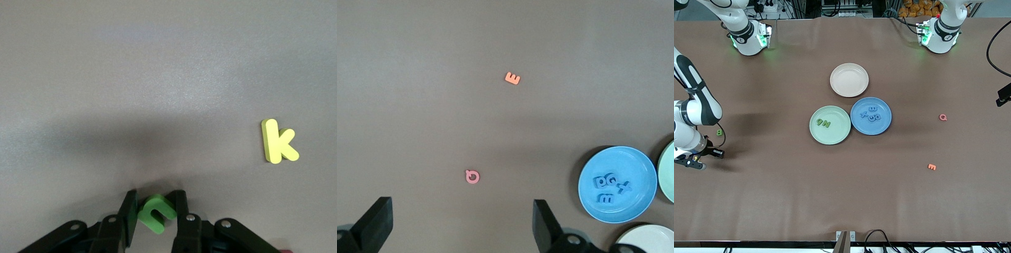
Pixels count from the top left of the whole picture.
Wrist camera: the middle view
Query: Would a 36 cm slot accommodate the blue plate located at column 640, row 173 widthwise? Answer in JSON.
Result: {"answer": true}
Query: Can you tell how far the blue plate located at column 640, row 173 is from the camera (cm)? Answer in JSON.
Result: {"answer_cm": 60.0}
